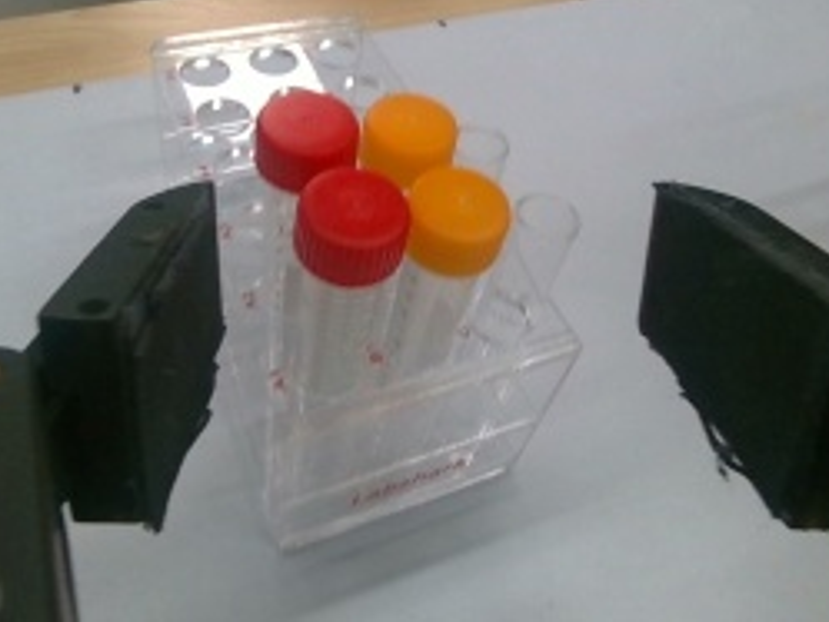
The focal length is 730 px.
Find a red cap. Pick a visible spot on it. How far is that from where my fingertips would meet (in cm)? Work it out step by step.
Where the fingertips would meet: at (423, 235), depth ≈ 11.2 cm
Red cap: at (351, 211), depth ≈ 12.7 cm
Forward = object depth − fingertip depth = 12.7 − 11.2 = 1.5 cm
Right of the fingertips ≈ -1.1 cm
Down from the fingertips ≈ -0.4 cm
Total distance = √(forward² + right² + down²) = √(1.5² + (-1.1)² + (-0.4)²) = 1.9 cm
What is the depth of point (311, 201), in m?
0.128
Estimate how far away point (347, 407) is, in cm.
16.4
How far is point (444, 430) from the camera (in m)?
0.188
